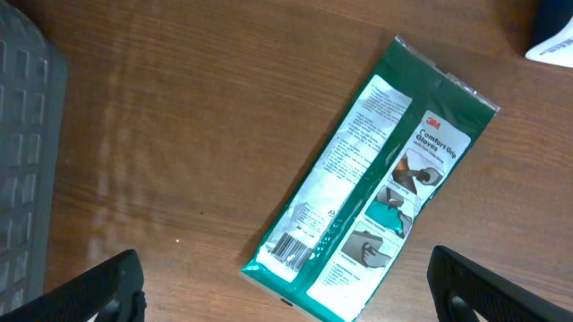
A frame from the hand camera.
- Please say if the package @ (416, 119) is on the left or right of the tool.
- For the package @ (416, 119), it's right.
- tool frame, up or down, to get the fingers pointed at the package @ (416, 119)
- It's down in the gripper's frame.
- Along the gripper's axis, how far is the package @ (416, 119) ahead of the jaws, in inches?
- Around 9.4 in forward.
